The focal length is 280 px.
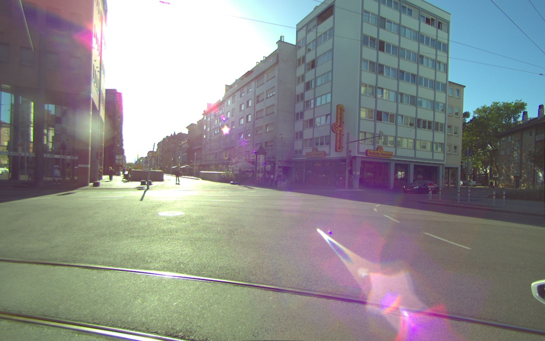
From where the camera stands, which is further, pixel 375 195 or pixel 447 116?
pixel 447 116

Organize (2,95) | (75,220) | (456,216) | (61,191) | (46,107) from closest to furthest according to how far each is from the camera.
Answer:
(75,220) → (456,216) → (61,191) → (2,95) → (46,107)

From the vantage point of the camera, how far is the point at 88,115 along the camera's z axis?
21860 mm

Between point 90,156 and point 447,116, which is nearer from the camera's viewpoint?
point 90,156

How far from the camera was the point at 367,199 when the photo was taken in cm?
1908

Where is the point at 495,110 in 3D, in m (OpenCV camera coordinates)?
(59.56, -15.91, 75.30)

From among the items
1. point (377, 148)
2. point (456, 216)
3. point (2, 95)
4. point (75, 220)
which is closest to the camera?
point (75, 220)

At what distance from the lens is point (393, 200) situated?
766 inches

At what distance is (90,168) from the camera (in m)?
26.6

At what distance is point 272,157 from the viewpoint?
44163 millimetres

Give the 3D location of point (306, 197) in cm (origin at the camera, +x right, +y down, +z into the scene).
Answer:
(196, 150, 1735)

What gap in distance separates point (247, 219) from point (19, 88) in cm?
2409

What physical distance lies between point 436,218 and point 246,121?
47680 millimetres

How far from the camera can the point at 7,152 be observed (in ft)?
68.3

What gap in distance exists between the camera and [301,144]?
43258 mm

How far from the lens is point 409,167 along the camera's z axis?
38626 mm

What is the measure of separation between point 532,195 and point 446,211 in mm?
16990

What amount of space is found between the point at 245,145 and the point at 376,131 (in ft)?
90.0

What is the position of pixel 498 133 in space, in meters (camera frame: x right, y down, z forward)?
(55.61, -9.31, 69.51)

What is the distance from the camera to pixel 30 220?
6861 millimetres

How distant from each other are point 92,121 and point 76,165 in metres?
7.02

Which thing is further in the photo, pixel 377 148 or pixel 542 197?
pixel 377 148

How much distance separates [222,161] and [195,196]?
178 feet
